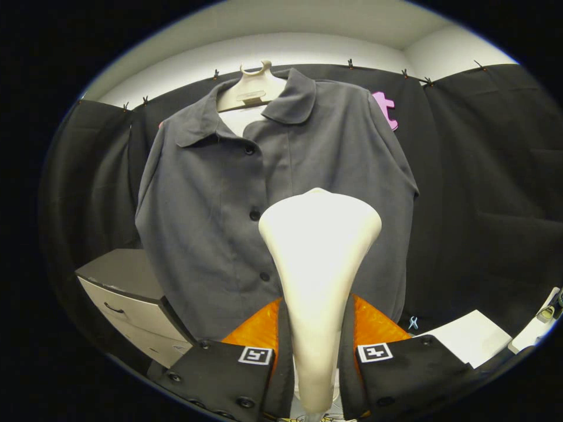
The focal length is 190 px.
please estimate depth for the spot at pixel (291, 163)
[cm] 24.8 centimetres.
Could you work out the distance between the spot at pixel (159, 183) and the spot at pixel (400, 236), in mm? 390 millimetres.
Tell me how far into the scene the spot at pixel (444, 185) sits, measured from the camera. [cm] 84.1 centimetres.
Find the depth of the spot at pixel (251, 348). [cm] 6.8 centimetres.
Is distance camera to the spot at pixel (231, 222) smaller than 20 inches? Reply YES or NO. YES.
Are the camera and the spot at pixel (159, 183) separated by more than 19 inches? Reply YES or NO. NO.
